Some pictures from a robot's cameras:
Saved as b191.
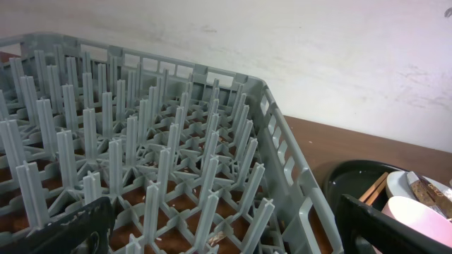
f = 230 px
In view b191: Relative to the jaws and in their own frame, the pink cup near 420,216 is 23.5 cm right, 14.5 cm down and 12.9 cm forward.
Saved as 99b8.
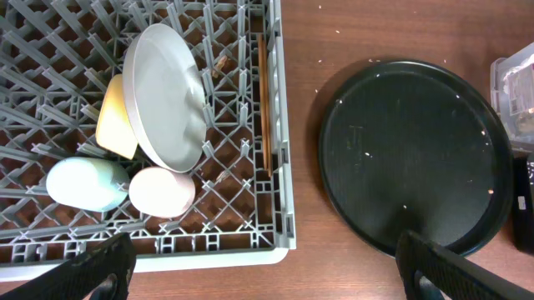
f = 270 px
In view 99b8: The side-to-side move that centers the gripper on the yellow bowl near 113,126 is 19.1 cm left.
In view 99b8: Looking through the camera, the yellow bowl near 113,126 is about 33.5 cm away.
